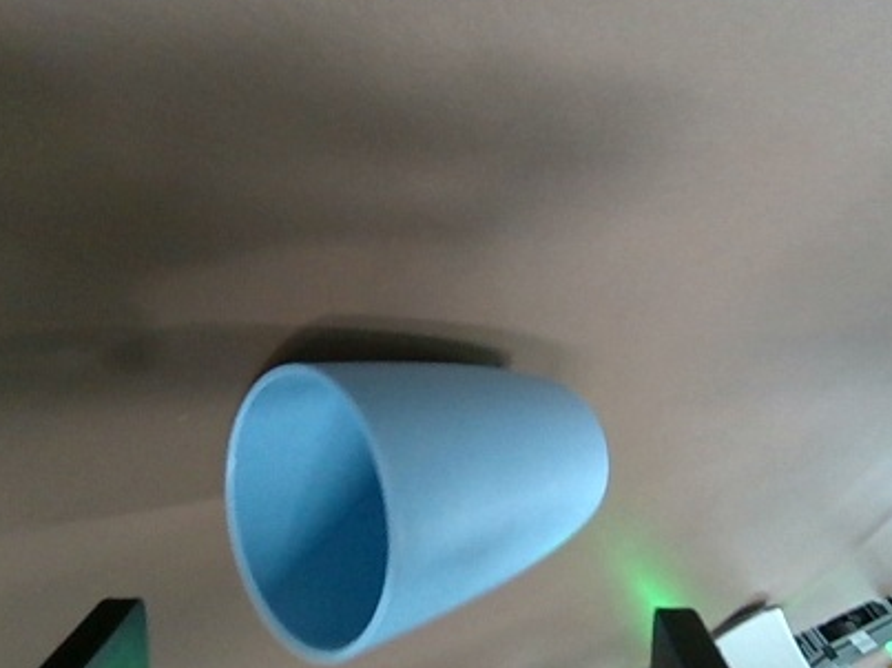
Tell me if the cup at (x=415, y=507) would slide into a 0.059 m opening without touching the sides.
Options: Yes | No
No
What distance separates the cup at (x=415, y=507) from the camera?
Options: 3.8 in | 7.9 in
7.9 in
